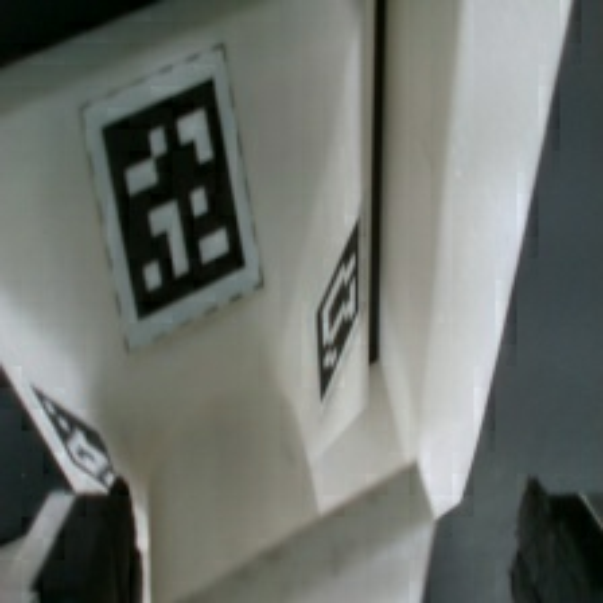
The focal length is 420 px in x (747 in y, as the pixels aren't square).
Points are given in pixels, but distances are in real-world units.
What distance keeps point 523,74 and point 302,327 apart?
0.051 m

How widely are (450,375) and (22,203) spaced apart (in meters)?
0.095

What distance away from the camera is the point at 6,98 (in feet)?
0.230

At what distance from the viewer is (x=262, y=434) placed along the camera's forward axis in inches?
3.58

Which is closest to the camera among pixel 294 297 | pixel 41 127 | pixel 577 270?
pixel 41 127

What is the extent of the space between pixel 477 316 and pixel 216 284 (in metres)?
0.060

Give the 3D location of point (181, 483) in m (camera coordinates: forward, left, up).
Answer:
(0.086, 0.025, -0.021)

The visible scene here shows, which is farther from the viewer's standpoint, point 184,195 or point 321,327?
point 321,327

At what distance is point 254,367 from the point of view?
0.093 meters

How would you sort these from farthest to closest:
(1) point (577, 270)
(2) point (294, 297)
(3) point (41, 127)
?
(1) point (577, 270)
(2) point (294, 297)
(3) point (41, 127)

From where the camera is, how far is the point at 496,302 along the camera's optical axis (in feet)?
0.329

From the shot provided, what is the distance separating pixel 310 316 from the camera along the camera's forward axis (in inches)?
3.82

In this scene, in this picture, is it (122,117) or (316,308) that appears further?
(316,308)

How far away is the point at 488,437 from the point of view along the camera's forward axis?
0.200 m

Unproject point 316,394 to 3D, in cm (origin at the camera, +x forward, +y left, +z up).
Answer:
(10.5, -0.3, -1.4)

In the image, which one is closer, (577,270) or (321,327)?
(321,327)

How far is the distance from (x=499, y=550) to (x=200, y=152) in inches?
10.34

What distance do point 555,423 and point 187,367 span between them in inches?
7.86

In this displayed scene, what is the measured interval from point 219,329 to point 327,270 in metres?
0.025

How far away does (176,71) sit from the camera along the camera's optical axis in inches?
2.90

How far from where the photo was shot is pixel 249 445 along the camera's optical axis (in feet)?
0.293

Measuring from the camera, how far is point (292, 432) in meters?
0.094

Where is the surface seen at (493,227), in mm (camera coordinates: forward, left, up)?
(88, -39, 8)
